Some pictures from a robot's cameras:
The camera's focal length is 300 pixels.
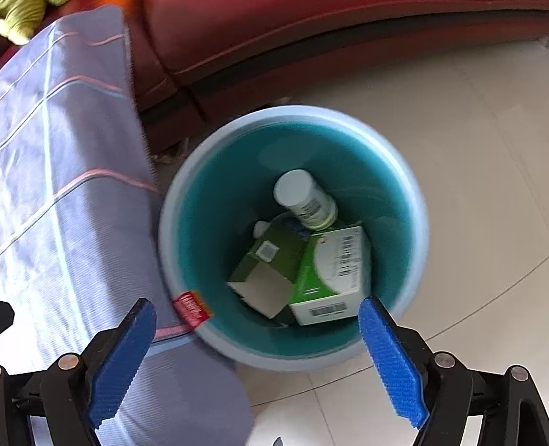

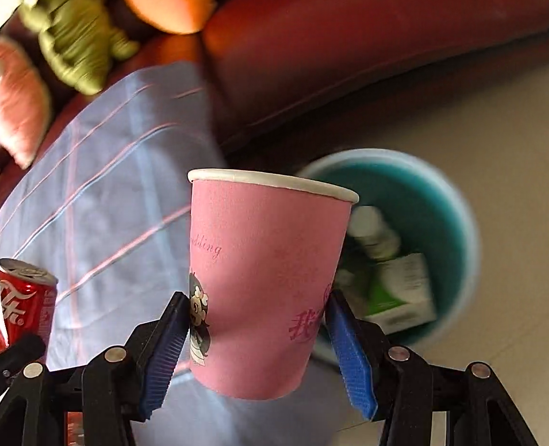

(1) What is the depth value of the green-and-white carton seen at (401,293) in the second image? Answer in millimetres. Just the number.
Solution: 317
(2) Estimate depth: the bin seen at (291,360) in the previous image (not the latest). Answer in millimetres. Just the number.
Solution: 216
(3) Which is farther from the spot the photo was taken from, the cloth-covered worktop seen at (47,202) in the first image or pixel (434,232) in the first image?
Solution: pixel (434,232) in the first image
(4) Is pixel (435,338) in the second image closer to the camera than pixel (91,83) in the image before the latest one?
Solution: yes
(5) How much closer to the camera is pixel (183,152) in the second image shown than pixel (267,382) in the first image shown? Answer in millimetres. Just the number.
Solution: 253
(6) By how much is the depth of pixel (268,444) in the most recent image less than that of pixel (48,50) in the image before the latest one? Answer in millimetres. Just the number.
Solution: 118
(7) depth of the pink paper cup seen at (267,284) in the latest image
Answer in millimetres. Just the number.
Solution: 93
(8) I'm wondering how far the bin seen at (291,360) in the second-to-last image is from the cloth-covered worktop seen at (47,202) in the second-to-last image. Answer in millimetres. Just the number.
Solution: 263
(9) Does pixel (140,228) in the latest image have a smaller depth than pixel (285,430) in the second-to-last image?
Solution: yes
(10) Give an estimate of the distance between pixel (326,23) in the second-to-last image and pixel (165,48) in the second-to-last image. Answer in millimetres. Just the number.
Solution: 279
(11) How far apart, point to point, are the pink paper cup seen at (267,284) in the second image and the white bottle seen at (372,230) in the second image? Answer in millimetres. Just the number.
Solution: 330
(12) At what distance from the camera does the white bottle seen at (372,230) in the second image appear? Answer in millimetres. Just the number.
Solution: 392
